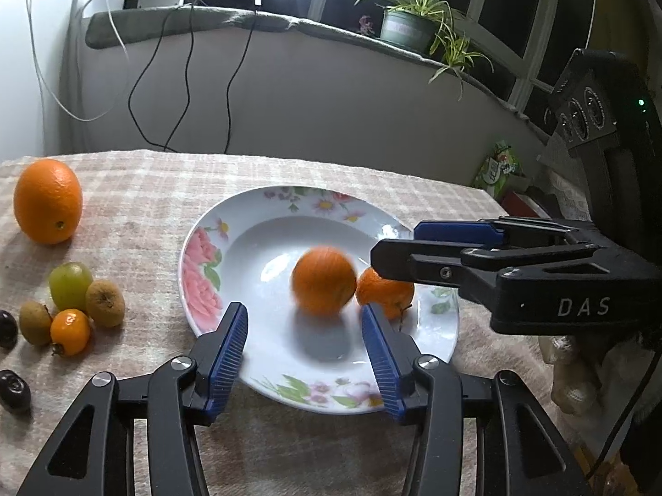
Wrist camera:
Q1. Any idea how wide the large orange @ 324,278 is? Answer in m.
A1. 0.04 meters wide.

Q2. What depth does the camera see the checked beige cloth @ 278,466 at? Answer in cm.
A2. That's 10 centimeters.

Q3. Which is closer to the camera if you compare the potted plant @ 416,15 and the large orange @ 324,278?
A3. That's the large orange.

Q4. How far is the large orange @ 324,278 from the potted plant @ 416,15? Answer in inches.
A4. Estimated: 28 inches.

